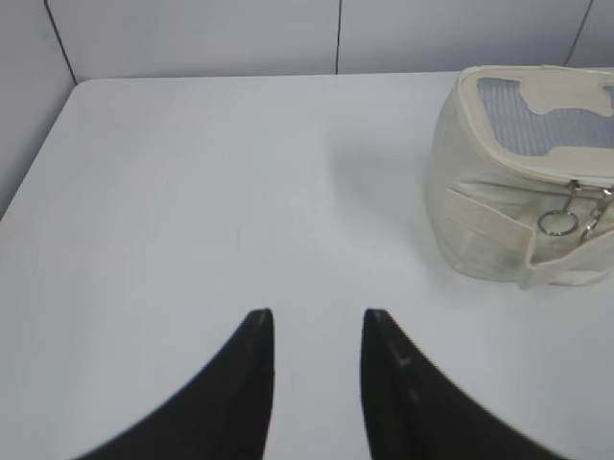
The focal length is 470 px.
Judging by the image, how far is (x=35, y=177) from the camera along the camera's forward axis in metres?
0.53

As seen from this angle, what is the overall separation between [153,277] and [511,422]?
318 mm

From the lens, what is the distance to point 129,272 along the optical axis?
439 mm

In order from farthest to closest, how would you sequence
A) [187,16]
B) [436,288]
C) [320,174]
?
[187,16] > [320,174] > [436,288]

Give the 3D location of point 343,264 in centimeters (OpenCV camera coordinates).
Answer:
(3.5, 4.8, 44.9)

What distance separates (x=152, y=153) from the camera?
22.24 inches

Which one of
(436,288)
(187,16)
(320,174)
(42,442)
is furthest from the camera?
(187,16)

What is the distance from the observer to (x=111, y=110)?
63.2 cm

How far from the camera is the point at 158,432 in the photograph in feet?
0.22

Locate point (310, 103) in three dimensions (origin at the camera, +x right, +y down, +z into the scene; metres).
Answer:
(0.004, -0.152, 0.648)

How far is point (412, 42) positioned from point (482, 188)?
1.404 ft

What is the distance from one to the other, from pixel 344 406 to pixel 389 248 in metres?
0.17

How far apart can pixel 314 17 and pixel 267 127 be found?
0.20 meters

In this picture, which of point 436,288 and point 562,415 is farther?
point 436,288

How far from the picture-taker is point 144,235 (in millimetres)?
471

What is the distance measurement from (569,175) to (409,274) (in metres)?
0.16

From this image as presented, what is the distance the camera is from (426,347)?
0.39 m

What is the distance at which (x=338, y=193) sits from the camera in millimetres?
520

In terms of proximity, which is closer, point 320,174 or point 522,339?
point 522,339

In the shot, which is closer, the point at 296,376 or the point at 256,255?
the point at 296,376

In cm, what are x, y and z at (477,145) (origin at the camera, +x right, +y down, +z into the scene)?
(13.5, -5.5, 37.7)

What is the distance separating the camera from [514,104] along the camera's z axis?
400 millimetres

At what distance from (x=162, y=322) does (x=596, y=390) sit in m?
0.35
